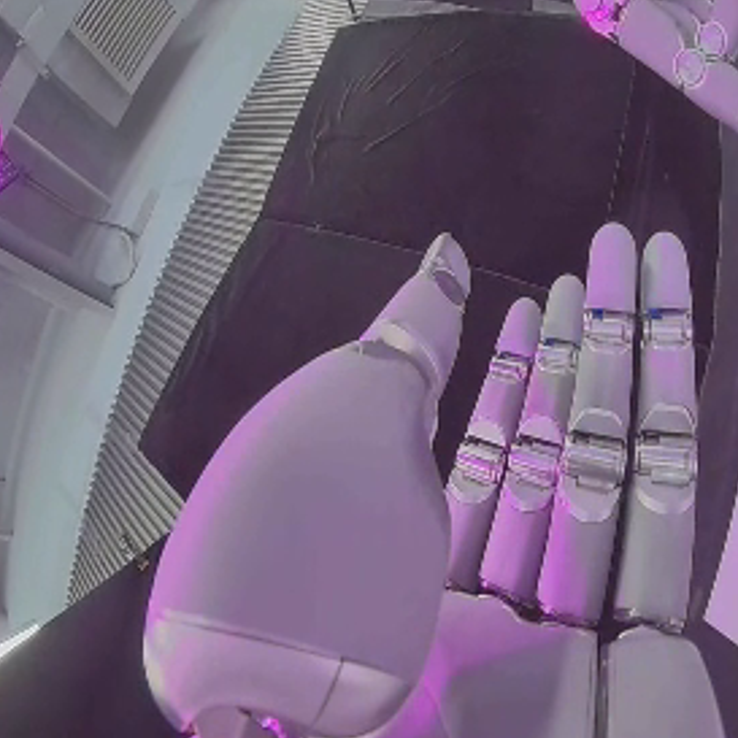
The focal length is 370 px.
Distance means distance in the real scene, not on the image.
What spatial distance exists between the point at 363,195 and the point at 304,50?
1074 millimetres

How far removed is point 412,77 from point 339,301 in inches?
27.85

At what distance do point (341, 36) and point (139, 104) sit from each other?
52.20 inches

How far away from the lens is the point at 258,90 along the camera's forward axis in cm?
170.2

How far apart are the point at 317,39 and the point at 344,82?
507 mm

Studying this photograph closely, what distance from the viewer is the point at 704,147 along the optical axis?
1.699 ft

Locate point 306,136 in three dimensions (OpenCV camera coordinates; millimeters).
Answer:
(-256, -735, 1339)

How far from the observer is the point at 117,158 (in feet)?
5.874

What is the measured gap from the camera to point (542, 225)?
749 millimetres

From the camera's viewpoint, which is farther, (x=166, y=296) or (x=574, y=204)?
(x=166, y=296)

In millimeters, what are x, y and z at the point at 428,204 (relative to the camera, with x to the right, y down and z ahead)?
(156, -358, 944)

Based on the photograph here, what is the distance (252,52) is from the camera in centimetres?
178.0

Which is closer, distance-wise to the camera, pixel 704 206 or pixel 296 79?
pixel 704 206

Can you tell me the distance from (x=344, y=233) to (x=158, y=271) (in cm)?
115.7

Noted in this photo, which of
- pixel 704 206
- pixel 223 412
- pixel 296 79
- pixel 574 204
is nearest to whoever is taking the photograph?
pixel 704 206

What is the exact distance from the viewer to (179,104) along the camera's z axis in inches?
69.91

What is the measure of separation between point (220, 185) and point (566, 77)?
4.845 feet

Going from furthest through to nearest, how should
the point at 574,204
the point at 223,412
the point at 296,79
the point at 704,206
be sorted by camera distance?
the point at 296,79 → the point at 223,412 → the point at 574,204 → the point at 704,206

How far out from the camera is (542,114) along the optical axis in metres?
0.811

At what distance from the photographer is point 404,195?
3.272 feet

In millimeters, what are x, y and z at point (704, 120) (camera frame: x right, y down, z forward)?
(732, -455, 524)

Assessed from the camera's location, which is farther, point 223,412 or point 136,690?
point 223,412

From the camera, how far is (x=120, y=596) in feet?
2.986
